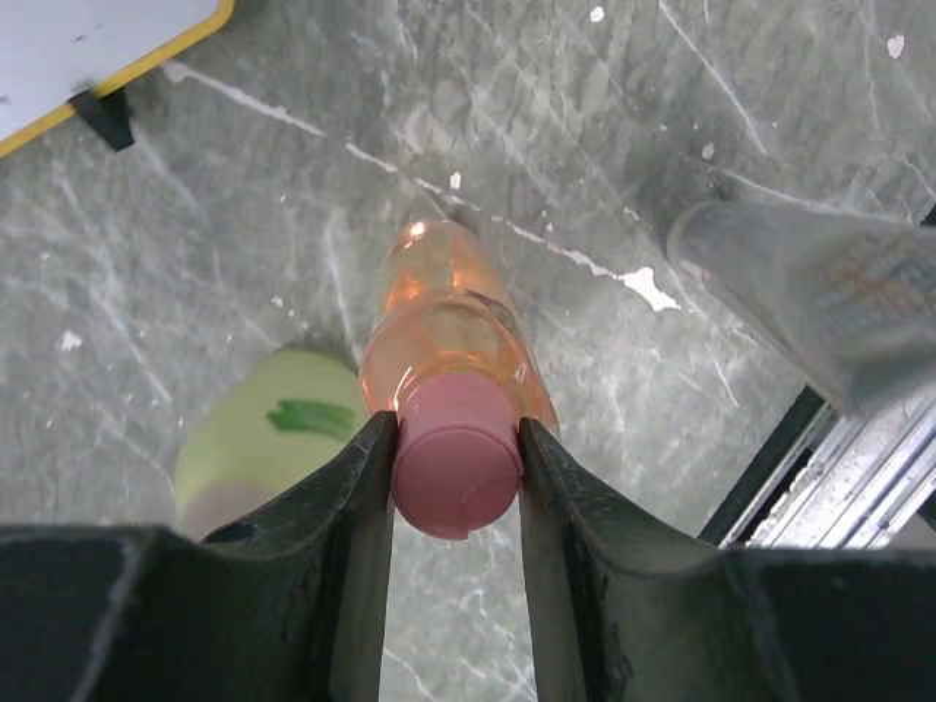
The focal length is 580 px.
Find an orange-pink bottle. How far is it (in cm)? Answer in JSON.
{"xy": [446, 361], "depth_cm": 15.0}
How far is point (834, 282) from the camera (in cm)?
19.5
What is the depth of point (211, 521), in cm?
20.3
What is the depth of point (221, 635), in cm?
4.7
